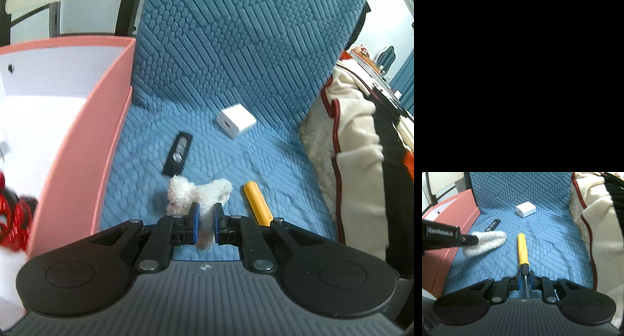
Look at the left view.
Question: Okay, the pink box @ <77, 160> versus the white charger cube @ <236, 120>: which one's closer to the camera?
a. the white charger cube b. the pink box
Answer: b. the pink box

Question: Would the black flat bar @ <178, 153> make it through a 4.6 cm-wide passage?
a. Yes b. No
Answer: a. Yes

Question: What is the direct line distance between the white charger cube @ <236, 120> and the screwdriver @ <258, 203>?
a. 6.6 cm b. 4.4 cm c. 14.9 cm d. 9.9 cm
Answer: c. 14.9 cm

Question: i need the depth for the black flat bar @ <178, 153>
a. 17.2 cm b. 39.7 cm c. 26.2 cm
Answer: c. 26.2 cm

